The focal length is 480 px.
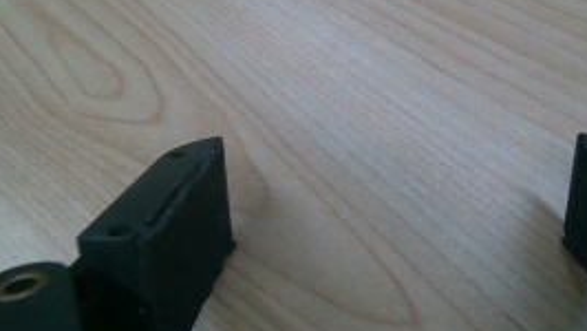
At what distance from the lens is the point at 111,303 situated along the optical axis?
0.065 m

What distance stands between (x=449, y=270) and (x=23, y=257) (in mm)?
91

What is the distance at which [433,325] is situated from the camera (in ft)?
0.310

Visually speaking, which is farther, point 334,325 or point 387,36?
point 387,36

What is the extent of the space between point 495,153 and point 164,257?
0.078 meters

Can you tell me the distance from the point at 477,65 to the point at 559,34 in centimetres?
2.7

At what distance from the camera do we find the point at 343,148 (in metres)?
0.113

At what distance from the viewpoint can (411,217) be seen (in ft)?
0.343

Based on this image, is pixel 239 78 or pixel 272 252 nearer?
pixel 272 252

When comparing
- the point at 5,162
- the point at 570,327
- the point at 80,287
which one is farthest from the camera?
the point at 5,162

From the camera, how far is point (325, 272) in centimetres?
10.2

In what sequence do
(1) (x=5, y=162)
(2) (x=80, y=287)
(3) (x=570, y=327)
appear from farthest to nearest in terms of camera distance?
(1) (x=5, y=162) → (3) (x=570, y=327) → (2) (x=80, y=287)

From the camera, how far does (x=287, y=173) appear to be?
11.2cm

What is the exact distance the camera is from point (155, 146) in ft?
0.391

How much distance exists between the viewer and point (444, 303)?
0.096 m

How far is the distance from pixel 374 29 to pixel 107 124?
73 millimetres

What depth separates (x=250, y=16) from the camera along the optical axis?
0.441 feet

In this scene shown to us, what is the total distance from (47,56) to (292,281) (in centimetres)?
9.1

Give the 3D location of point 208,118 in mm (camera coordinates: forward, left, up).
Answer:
(121, 20, 12)

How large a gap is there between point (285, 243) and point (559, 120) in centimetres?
7.3

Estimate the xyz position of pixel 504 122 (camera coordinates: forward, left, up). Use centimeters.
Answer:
(11.2, -5.2, 1.0)

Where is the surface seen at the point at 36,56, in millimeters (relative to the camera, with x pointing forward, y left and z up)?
(136, 68, 30)

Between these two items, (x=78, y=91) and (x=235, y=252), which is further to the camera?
(x=78, y=91)
